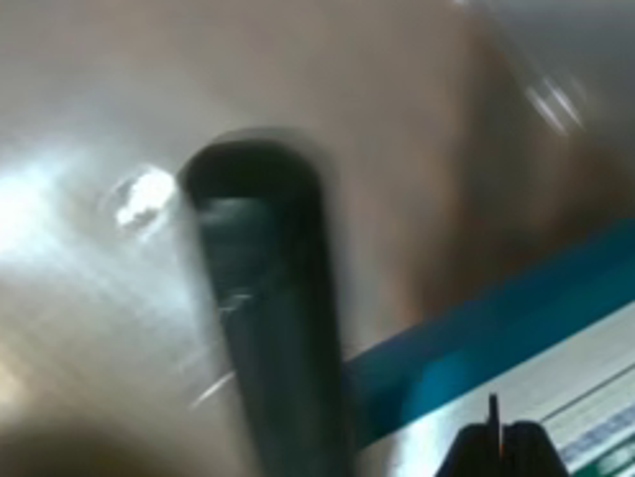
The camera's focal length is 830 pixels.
In this photo, of the spot at pixel [434, 101] and the spot at pixel [457, 368], the more distant one is the spot at pixel [434, 101].
The distance between the lens and the spot at pixel [508, 47] is 17.2 cm.
The camera sees the spot at pixel [85, 391] at a depth of 19.2 cm.
From the lens, the spot at pixel [364, 160] is about 17.8 cm away.
The z-distance from the camera to the spot at pixel [544, 221] is 17.8 cm.
As the crow flies, the spot at pixel [523, 34] to the spot at pixel [508, 47] is 0.4 cm.
